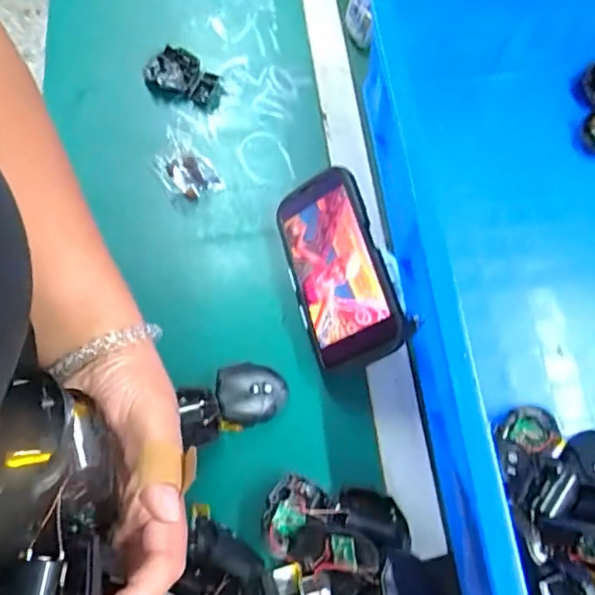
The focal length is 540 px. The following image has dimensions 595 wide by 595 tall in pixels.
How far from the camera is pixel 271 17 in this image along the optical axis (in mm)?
633

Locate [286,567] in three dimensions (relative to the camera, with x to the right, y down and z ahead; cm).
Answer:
(-0.9, 20.6, 41.3)

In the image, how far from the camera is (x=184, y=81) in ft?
1.944

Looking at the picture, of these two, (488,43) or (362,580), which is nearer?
(362,580)

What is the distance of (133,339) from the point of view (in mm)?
285

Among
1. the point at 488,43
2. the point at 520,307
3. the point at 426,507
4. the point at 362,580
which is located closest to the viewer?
the point at 362,580

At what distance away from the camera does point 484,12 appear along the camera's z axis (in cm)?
52.2

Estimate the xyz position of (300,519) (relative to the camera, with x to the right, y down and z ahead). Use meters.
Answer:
(0.003, 0.173, 0.422)

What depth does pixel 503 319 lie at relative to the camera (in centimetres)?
48.9

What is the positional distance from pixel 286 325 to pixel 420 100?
0.270m

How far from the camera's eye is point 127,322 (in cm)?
28.8

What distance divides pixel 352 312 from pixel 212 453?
174 millimetres

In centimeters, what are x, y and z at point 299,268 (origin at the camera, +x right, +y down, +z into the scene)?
(0.2, -2.6, 48.5)

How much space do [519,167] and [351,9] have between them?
0.256m

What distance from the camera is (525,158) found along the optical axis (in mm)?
557

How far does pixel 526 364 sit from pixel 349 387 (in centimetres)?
15.5

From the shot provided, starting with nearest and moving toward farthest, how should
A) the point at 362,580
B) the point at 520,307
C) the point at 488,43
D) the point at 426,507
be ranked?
1. the point at 362,580
2. the point at 426,507
3. the point at 520,307
4. the point at 488,43

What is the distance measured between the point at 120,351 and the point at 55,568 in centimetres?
10.1

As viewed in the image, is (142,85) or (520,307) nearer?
(520,307)

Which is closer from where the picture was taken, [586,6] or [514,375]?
[514,375]

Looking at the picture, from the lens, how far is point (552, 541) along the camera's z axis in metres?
0.362

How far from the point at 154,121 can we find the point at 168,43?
0.089m

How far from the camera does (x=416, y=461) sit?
18.10 inches
